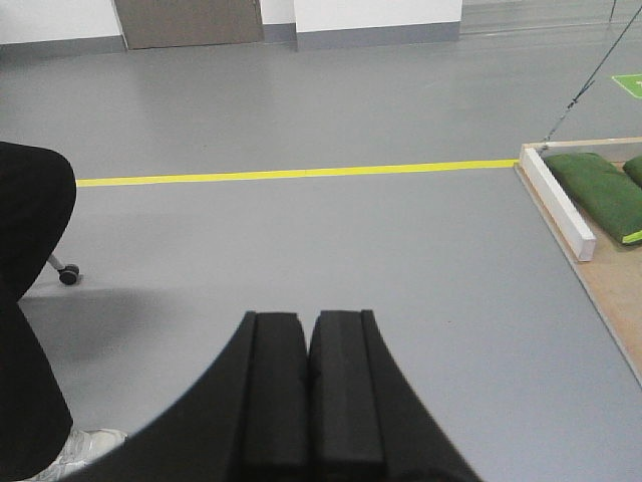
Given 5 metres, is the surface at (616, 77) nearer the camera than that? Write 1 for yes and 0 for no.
1
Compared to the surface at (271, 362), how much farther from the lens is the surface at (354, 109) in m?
Something like 2.15 metres.
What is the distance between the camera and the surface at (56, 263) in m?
Depth: 1.43 metres.
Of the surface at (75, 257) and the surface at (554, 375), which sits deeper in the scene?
I think the surface at (75, 257).
